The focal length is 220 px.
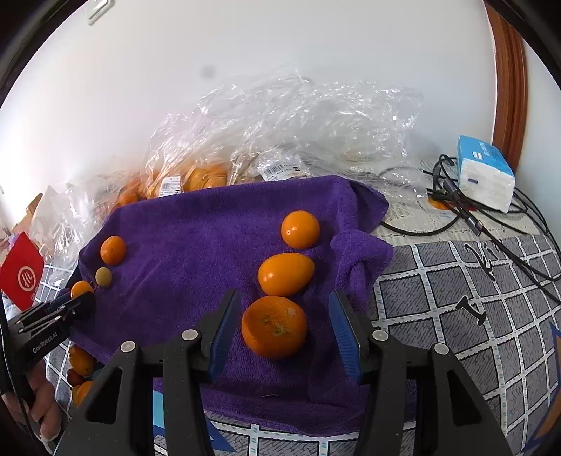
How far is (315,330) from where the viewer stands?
133mm

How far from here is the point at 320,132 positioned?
26.0cm

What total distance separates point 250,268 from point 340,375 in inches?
4.51

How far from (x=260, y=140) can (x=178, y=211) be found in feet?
0.480

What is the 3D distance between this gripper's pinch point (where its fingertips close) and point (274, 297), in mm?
8

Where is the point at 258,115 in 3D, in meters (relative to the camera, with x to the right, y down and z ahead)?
(-0.039, -0.181, 0.281)

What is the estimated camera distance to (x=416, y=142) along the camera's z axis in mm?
308

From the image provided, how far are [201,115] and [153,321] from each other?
11.33 inches

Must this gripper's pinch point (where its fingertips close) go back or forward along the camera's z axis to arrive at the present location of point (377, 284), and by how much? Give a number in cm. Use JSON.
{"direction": "forward", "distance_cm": 2.9}

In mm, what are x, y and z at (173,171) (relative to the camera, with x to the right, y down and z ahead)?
(-181, -109, 307)

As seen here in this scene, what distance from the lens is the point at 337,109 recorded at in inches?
9.36

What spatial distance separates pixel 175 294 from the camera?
0.175 meters

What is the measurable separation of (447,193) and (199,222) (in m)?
0.315

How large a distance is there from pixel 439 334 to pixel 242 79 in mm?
406

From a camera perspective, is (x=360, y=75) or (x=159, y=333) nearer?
(x=159, y=333)

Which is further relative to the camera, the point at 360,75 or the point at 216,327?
the point at 360,75

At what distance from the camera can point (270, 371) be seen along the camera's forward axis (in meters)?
0.119

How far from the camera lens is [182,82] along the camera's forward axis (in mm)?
275

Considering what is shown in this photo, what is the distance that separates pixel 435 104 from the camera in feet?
0.838

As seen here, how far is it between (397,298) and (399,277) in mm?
20

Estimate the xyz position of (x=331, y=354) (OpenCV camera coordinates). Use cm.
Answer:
(2.8, 7.0, 11.6)

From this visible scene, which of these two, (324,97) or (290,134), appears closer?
(324,97)

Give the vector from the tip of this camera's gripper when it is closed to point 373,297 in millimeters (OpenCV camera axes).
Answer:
(66, 8, 21)

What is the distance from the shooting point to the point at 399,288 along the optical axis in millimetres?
150

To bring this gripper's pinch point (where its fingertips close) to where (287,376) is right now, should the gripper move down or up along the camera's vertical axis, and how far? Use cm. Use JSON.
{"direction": "down", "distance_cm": 4.9}

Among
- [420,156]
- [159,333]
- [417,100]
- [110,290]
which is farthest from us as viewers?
[420,156]

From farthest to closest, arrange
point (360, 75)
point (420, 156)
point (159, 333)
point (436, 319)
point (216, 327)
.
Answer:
point (420, 156) → point (360, 75) → point (159, 333) → point (436, 319) → point (216, 327)
